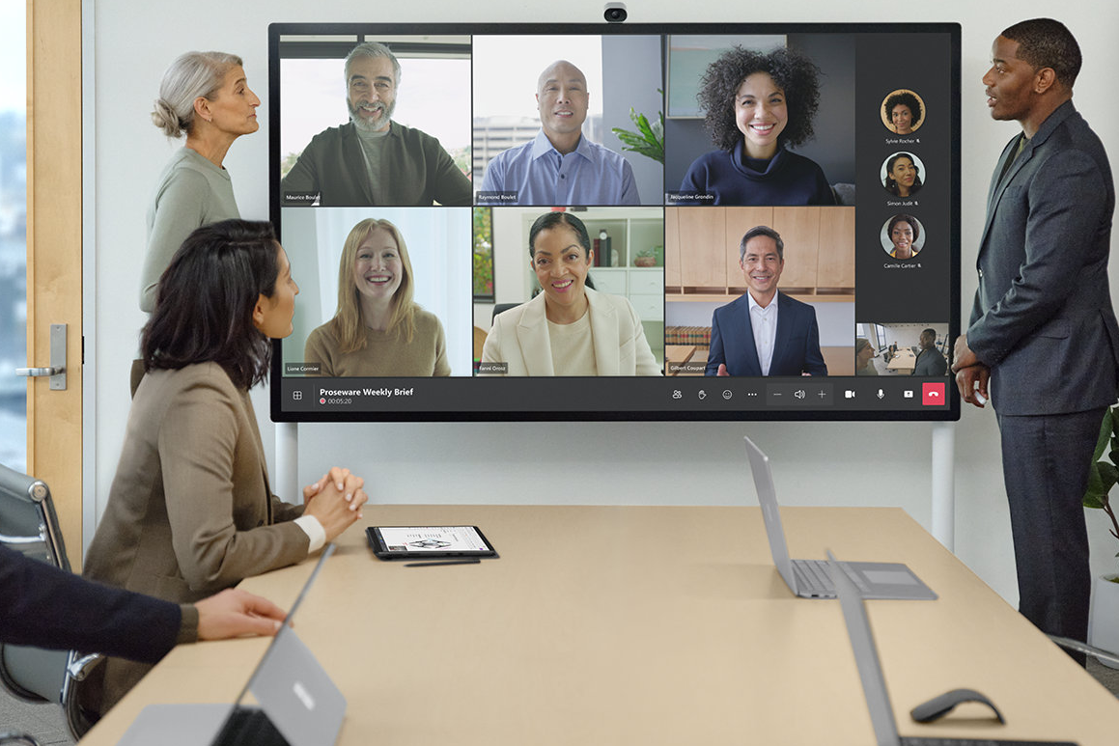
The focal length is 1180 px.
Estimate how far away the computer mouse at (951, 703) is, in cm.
139.4
